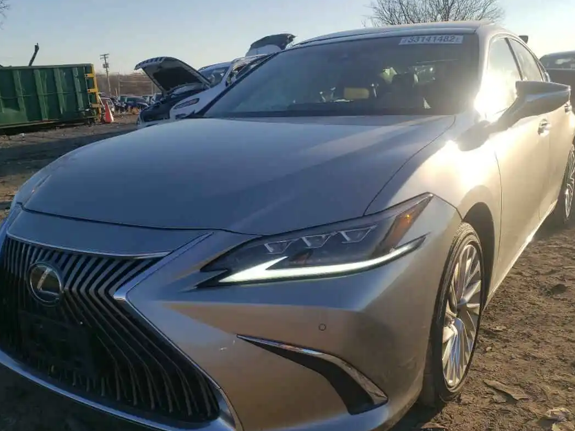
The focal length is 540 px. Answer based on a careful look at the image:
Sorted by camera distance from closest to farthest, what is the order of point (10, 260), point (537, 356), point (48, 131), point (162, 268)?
point (162, 268)
point (10, 260)
point (537, 356)
point (48, 131)

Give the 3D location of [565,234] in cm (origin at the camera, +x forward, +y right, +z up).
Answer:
(459, 236, -16)

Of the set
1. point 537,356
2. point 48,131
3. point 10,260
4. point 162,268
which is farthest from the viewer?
point 48,131

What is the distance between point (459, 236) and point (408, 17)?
2711 centimetres

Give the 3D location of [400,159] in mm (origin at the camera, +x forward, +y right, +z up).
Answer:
(1947, 406, 202)

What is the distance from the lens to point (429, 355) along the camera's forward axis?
1.92 metres

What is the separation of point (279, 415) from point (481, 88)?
6.23 ft

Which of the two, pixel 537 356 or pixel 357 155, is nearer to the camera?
pixel 357 155

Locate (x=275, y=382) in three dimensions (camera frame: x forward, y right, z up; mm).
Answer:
(1542, -36, -481)

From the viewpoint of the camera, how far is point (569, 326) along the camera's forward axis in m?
2.93

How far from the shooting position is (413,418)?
217 centimetres

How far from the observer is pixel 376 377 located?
165cm

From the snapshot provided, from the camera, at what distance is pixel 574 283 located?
353 centimetres

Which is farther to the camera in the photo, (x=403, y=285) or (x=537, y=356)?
(x=537, y=356)

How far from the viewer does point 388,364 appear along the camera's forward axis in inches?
65.7

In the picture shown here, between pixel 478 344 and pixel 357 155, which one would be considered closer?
pixel 357 155

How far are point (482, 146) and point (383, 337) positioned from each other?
45.7 inches

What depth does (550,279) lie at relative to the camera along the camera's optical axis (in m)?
3.62

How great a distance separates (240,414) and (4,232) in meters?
1.15

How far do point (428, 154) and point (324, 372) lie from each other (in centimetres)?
92

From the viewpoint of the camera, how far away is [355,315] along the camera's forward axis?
156 centimetres

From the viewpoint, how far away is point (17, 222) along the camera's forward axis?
197 centimetres

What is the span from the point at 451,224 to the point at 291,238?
2.19 ft
